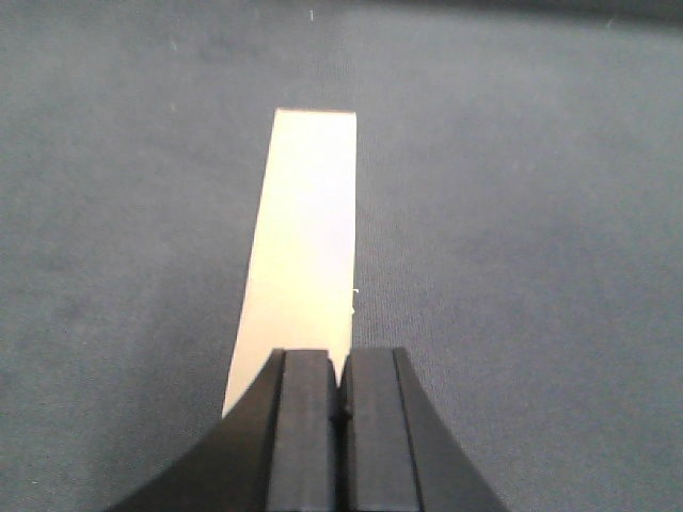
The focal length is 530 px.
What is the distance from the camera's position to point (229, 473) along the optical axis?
7.8 centimetres

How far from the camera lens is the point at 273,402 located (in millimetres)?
98

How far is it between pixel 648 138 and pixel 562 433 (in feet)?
1.336

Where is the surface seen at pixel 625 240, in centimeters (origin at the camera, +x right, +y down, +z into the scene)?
(28.3, 0.5, 52.0)

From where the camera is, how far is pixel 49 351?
39.4 cm

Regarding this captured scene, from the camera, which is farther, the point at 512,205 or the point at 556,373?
the point at 512,205

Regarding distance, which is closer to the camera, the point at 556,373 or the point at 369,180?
the point at 556,373

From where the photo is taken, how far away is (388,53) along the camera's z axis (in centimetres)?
69.8

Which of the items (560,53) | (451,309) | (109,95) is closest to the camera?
(451,309)

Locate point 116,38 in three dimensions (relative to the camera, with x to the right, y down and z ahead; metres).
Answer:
(-0.276, -0.248, 0.663)

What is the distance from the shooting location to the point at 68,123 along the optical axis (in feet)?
1.820

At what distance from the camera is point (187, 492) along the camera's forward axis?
0.074 m

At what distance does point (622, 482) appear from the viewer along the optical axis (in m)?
0.371

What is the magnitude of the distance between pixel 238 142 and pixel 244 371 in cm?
41.1

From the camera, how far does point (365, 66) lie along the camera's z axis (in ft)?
2.208

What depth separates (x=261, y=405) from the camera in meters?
0.097

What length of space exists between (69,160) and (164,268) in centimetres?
17.2

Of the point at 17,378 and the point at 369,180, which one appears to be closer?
the point at 17,378

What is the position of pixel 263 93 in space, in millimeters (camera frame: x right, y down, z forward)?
(-85, -167, 615)

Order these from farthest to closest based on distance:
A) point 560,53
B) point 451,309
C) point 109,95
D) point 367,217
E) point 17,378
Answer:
point 560,53, point 109,95, point 367,217, point 451,309, point 17,378

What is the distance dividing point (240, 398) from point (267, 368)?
0.47 inches

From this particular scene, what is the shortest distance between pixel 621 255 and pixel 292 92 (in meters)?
0.391

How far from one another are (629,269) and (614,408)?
0.488 ft
